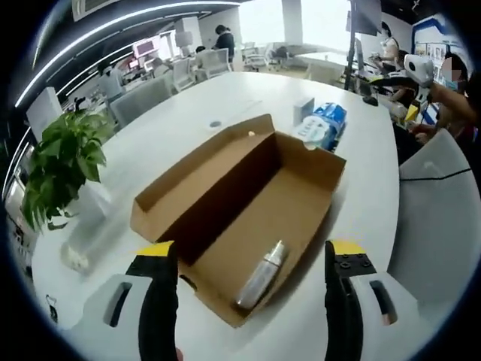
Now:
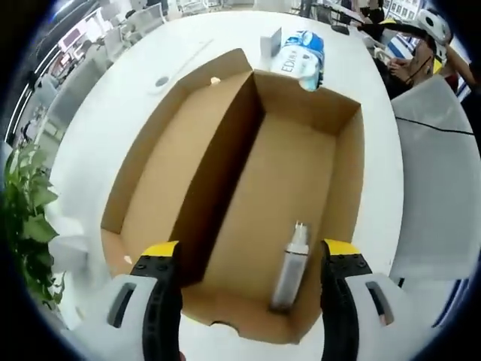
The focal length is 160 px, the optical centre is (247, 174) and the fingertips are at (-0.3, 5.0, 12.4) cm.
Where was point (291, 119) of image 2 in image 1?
[295, 173]
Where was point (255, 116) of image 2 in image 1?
[270, 167]
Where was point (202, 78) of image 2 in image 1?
[242, 130]
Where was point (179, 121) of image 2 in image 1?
[218, 156]
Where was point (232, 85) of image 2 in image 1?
[258, 139]
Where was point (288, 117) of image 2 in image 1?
[293, 171]
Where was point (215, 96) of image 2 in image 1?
[245, 144]
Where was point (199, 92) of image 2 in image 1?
[240, 139]
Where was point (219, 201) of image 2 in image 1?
[223, 220]
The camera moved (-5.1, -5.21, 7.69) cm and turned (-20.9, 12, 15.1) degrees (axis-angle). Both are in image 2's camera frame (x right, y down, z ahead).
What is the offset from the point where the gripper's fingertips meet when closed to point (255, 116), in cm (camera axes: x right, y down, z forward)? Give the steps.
Match in image 1: (270, 167)
Lens distortion: small
Corrected for the turn = (270, 167) rotated by (20.9, -12, -15.1) degrees = (226, 104)
Shift in x = 226 - 255 = -29 px
Pixels from centre = 226 - 247 = -21 px
Depth = (focal length * move right - pixels from centre * move ahead) / shift = (160 * (-5.1) - (-21) * 7.69) / (-29) = (-816 - (-161.49)) / (-29) = -654.51 / (-29) = 22.6 cm
Right of the camera ≈ 1.1 cm
Down from the camera ≈ -8.5 cm
From the fingertips = (right, down, depth) - fingertips = (1.1, -8.5, 22.6) - (-0.3, 5.0, 12.4) = (1.4, -13.5, 10.2) cm
Between the fingers? no
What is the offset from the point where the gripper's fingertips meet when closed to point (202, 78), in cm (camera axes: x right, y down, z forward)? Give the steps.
Match in image 1: (242, 130)
Lens distortion: too large to triangulate
Depth by eye ≈ 22.5 cm
Right of the camera ≈ -7.6 cm
Down from the camera ≈ -16.1 cm
From the fingertips = (right, down, depth) - fingertips = (-7.6, -16.1, 22.5) - (-0.3, 5.0, 12.4) = (-7.3, -21.1, 10.1) cm
Between the fingers? no
